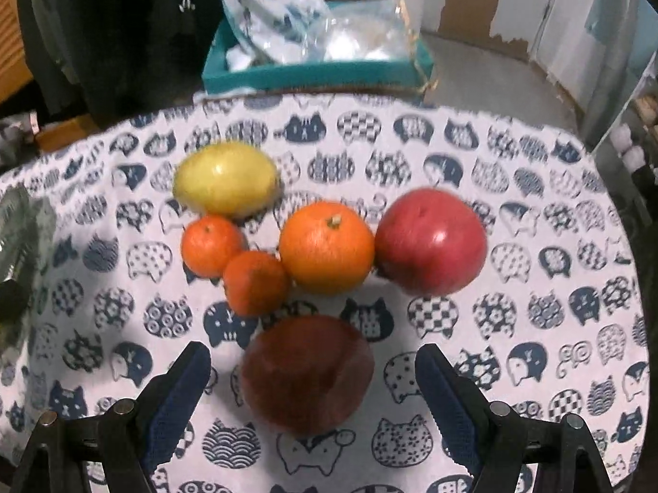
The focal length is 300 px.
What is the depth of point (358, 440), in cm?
16.4
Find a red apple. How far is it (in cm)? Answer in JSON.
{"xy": [430, 244], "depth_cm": 15.8}
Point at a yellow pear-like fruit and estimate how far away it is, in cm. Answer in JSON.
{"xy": [231, 179], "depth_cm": 18.7}
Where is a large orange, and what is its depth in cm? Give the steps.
Pixel: (327, 244)
Edge pixels: (306, 206), (348, 290)
Size in pixels = sqrt((348 - 306)**2 + (290 - 206)**2) = 94 px
True size ~ 5.8 cm
Distance from the camera = focal length * true size / size in pixels = 300 * 5.8 / 94 = 18.5 cm
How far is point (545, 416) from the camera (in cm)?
15.5
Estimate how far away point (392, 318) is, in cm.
20.2
